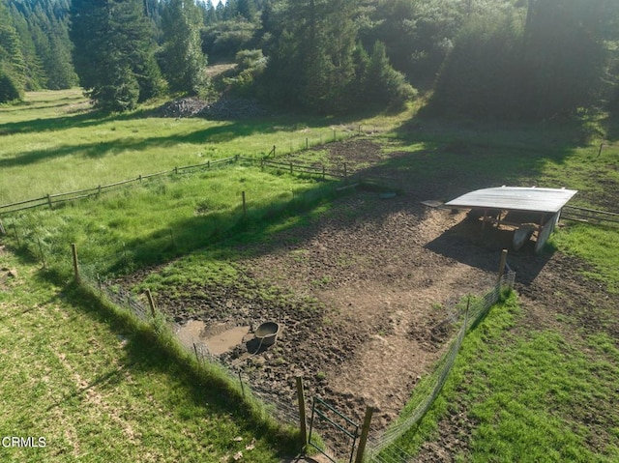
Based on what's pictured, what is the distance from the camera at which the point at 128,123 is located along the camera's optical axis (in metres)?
45.8

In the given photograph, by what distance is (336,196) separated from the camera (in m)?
21.2

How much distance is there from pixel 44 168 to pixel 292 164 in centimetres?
1687

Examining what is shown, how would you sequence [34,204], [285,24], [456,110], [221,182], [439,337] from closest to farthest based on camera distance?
[439,337] < [34,204] < [221,182] < [456,110] < [285,24]

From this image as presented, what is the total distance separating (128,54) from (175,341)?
6099cm

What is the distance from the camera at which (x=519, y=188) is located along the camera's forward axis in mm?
18359

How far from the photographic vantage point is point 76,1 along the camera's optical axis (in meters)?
59.7

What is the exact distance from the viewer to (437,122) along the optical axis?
1626 inches

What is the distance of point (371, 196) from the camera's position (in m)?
21.3

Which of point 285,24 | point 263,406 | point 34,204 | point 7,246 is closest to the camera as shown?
point 263,406

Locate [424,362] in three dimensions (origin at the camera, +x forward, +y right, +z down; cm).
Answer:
(953, 284, 326)

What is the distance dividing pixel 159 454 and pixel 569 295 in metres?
12.4

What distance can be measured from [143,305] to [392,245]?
958 cm

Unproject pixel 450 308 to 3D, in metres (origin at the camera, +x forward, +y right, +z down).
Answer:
(11.62, 4.25, 2.34)

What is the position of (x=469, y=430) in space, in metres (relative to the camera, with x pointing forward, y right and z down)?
(7.66, 3.19, 3.97)

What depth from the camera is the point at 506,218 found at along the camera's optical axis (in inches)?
696

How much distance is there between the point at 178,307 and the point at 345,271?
5801 millimetres

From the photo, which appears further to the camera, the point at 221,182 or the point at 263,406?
the point at 221,182

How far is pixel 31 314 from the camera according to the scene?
445 inches

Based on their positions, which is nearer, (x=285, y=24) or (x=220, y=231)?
(x=220, y=231)

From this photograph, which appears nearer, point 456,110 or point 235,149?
point 235,149

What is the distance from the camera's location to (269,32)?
7475 cm

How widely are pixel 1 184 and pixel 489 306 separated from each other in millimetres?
26057
